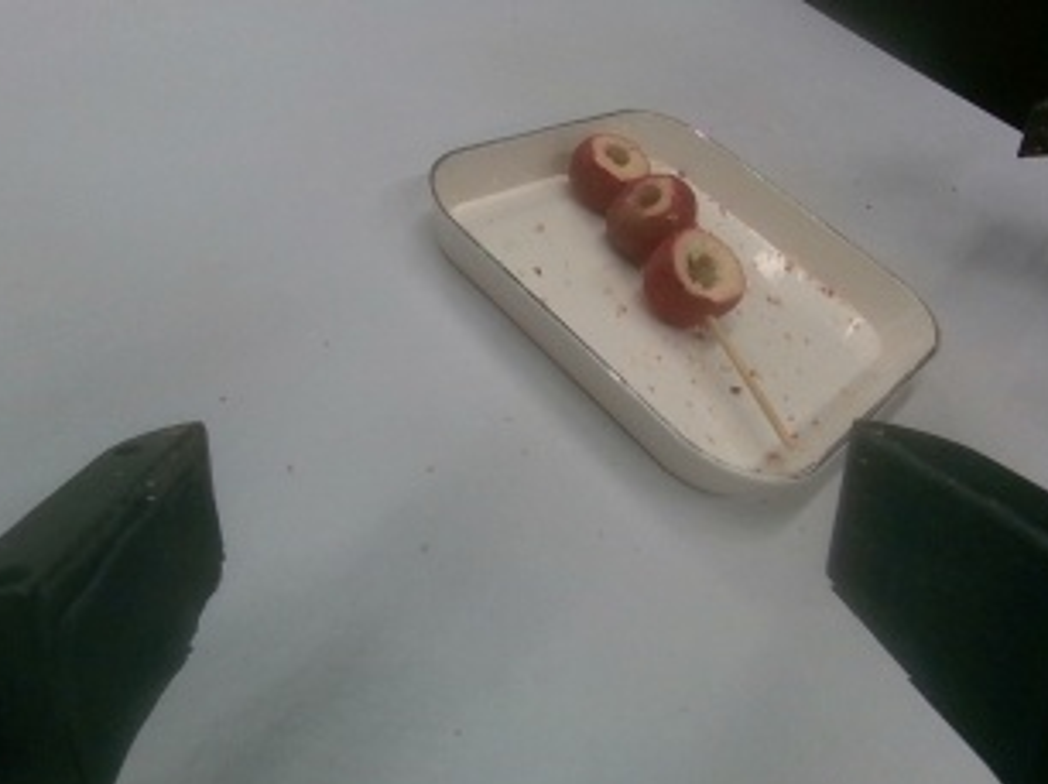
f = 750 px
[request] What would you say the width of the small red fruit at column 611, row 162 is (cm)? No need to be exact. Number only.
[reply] 3
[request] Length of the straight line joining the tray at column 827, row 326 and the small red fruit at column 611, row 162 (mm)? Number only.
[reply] 100
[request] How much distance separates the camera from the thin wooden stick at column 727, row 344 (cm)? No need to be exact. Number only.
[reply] 24
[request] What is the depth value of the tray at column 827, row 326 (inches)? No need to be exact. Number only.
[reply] 11
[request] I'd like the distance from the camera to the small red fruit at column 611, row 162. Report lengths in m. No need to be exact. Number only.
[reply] 0.27
